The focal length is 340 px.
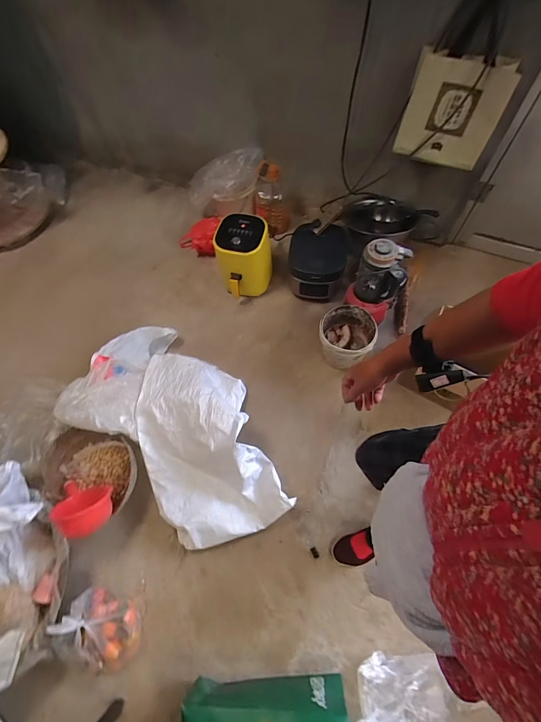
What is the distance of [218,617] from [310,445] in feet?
2.065

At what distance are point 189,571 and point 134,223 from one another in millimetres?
1625

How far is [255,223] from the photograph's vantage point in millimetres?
1426

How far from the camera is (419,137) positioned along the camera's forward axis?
1.190 meters

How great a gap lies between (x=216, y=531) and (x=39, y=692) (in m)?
0.699

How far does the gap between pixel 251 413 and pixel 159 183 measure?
150.0cm

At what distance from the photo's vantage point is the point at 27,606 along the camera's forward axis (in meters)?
0.979

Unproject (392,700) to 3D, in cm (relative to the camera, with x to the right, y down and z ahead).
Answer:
(33.6, 93.5, 92.8)

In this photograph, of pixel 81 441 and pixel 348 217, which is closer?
pixel 81 441

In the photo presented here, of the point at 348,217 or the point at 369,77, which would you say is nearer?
the point at 369,77

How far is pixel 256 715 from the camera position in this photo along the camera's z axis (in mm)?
834

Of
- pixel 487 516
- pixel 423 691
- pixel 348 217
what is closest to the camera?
pixel 487 516

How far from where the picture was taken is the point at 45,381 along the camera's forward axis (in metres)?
1.485

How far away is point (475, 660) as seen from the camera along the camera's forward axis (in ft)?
0.785

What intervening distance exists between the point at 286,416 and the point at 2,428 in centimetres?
105.9

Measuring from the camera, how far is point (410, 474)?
16.67 inches

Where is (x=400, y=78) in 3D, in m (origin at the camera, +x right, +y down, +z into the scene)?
(0.407, -0.886, 1.057)

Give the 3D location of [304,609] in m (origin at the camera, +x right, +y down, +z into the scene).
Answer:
(0.107, 0.791, 1.072)

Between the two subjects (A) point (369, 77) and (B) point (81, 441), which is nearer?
(A) point (369, 77)

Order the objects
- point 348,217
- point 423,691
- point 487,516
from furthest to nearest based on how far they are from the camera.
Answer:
point 348,217 > point 423,691 > point 487,516

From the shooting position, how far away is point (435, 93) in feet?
3.554

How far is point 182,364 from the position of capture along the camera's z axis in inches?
53.04

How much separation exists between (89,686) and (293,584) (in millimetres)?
685
